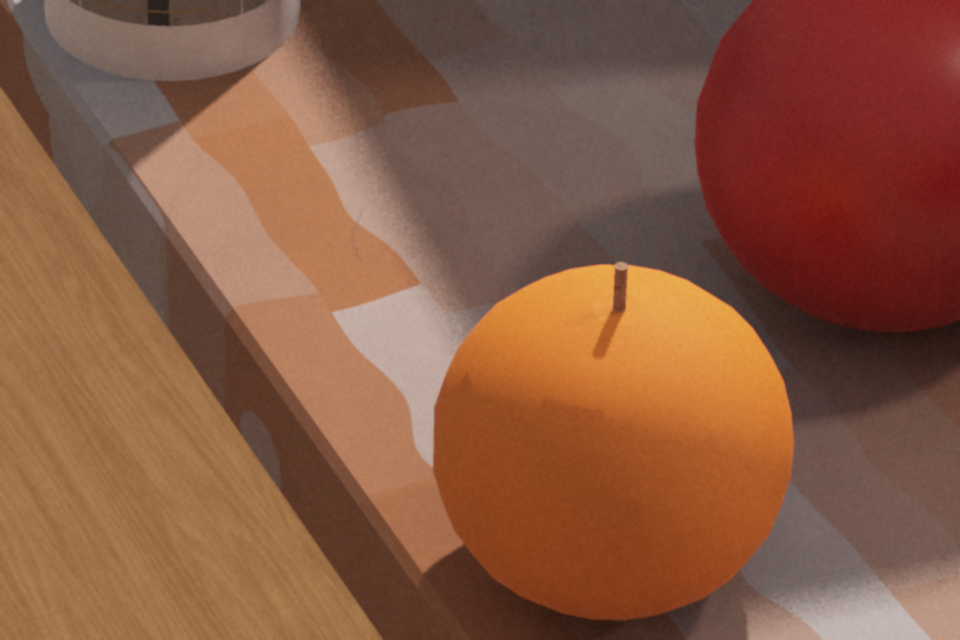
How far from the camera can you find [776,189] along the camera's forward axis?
2.999ft

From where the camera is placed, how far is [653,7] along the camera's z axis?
105.3 centimetres

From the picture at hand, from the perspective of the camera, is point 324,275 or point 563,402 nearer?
point 563,402

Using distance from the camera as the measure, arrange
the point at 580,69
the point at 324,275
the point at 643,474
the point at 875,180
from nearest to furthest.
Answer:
the point at 643,474 → the point at 875,180 → the point at 324,275 → the point at 580,69

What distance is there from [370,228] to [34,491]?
1.271m

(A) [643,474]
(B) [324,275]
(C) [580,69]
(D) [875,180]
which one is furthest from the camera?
(C) [580,69]

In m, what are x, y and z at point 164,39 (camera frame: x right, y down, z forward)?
(-0.072, -0.064, 1.017)

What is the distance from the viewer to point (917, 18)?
0.913 meters

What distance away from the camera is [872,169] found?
904 mm

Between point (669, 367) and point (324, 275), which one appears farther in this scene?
point (324, 275)

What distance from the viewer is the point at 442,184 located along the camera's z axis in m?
0.993

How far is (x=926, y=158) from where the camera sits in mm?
903

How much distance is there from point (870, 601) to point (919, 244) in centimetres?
7.7

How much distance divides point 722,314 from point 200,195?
0.171m

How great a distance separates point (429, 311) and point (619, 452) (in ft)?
0.425

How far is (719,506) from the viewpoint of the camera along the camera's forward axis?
84.3 centimetres

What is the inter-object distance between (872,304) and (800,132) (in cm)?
4.1

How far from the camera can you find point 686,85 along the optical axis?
102.7 cm

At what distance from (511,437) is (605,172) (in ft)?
0.552

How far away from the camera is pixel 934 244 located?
0.910 meters

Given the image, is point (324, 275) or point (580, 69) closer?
point (324, 275)

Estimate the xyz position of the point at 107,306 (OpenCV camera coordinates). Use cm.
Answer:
(-19.6, -0.7, 235.4)

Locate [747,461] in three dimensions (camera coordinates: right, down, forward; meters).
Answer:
(0.050, 0.027, 0.845)
